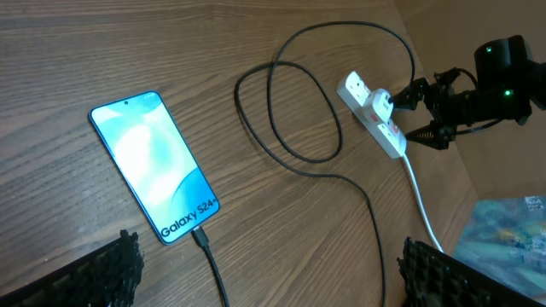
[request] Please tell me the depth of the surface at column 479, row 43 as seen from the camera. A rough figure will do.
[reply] 72 cm, roughly.
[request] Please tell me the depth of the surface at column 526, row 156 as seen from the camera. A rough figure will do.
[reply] 74 cm, roughly.
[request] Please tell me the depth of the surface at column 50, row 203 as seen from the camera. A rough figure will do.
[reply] 24 cm, roughly.
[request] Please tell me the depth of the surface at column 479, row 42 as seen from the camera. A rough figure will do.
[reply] 72 cm, roughly.
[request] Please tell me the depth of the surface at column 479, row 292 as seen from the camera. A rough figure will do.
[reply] 6 cm, roughly.
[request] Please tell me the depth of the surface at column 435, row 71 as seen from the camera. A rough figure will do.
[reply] 81 cm, roughly.
